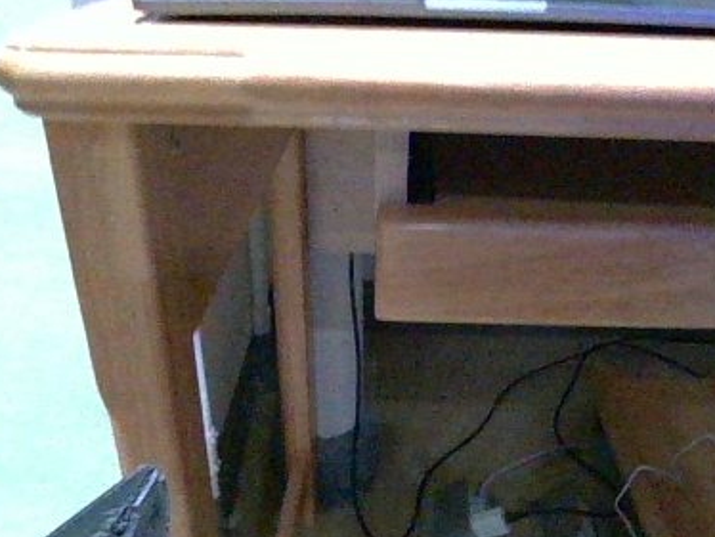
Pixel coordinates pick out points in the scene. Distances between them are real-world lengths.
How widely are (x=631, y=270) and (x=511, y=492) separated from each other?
877 millimetres

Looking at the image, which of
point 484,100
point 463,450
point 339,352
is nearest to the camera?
point 484,100

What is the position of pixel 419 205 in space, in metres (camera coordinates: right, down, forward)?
(0.025, -0.025, 0.311)

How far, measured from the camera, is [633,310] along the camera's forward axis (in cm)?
30.6

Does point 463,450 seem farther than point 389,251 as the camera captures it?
Yes

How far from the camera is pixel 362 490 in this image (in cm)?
110.5

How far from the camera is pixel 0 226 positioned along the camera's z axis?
0.653 meters

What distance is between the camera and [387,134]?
0.978 ft

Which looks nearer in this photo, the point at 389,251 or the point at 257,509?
the point at 389,251

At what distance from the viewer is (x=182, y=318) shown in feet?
1.242

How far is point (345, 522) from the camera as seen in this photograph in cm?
104.8

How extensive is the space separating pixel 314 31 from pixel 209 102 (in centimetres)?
5.5

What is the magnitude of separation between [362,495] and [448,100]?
0.924 m

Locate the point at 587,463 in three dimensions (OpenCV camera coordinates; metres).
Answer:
(0.364, 0.307, 1.163)

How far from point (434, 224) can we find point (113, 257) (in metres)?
0.138

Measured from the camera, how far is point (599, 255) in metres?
0.300

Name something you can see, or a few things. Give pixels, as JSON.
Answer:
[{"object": "wooden dolly", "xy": [689, 484]}]

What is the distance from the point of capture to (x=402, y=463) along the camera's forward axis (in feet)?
3.807
